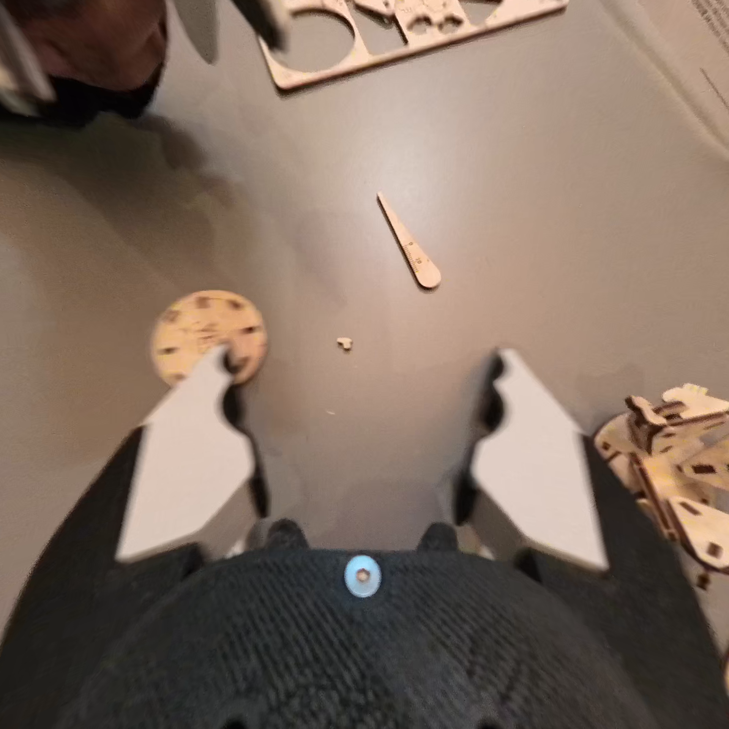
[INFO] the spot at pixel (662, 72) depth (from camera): 17.9 centimeters
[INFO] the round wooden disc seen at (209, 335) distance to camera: 15.1 centimeters
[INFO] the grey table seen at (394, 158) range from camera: 17.1 centimeters
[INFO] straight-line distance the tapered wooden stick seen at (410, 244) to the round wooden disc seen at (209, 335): 11.1 centimeters
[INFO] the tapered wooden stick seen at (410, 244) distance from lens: 15.7 centimeters
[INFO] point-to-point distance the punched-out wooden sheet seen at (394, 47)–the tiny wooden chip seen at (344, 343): 18.8 centimeters
